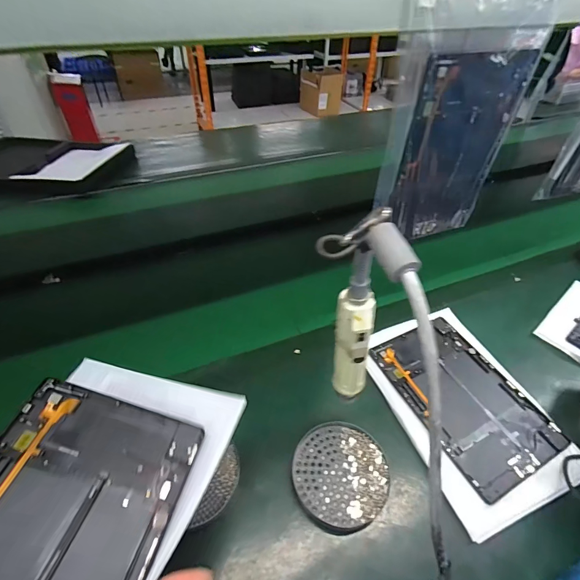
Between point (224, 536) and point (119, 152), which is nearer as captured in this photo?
point (224, 536)

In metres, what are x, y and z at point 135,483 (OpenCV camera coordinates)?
(-0.126, 0.157, 0.283)

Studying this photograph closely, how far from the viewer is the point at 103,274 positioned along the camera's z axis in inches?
32.85

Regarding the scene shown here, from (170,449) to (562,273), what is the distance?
0.791 meters

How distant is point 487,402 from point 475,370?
5.2cm

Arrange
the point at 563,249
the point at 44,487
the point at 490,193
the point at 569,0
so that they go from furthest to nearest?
the point at 490,193 → the point at 563,249 → the point at 569,0 → the point at 44,487

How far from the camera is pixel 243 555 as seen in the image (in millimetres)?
370

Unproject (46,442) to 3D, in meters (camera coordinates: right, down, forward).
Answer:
(-0.206, 0.129, 0.295)

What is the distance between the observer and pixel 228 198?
161.1 centimetres

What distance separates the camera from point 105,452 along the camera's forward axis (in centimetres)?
29.4

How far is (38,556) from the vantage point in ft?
0.827

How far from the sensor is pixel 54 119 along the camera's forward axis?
2009 mm

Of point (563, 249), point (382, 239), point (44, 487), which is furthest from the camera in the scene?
point (563, 249)

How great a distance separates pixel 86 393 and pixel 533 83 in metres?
1.706

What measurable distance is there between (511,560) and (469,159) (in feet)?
1.544

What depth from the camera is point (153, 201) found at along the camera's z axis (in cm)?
131.5

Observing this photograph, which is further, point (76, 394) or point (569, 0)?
point (569, 0)

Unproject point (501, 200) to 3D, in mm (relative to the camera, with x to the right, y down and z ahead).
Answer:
(752, -317, 1235)

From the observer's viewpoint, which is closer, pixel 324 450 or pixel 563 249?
pixel 324 450

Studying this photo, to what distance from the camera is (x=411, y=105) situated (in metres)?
0.380

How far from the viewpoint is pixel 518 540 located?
1.263 ft

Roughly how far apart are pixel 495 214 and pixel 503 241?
566 millimetres

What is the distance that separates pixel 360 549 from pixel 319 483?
0.075 metres
